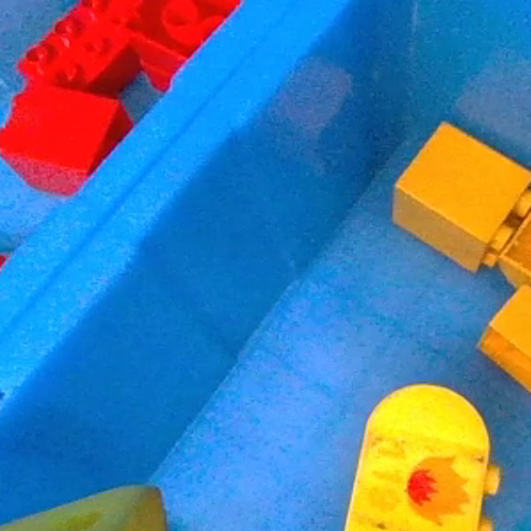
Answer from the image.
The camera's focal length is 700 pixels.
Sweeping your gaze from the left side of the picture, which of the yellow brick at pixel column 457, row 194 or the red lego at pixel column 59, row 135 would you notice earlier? the red lego
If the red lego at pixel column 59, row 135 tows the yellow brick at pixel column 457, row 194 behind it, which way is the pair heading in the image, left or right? left
